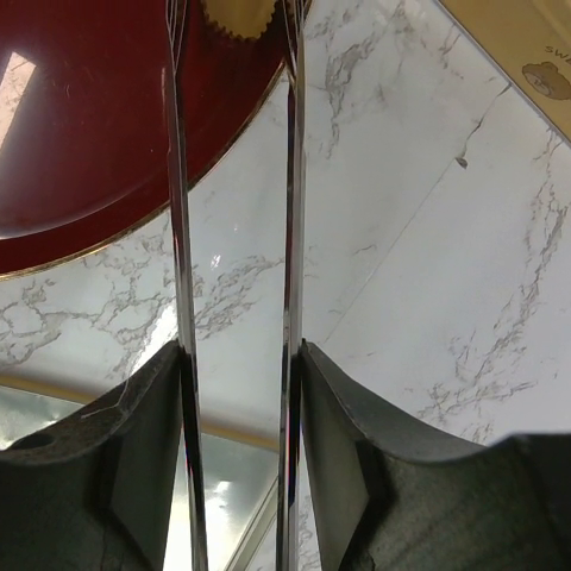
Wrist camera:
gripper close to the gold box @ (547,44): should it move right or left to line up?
right
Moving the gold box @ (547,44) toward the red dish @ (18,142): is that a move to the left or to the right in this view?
left
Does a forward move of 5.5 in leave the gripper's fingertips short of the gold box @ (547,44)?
no
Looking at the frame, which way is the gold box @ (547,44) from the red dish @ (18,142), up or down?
up
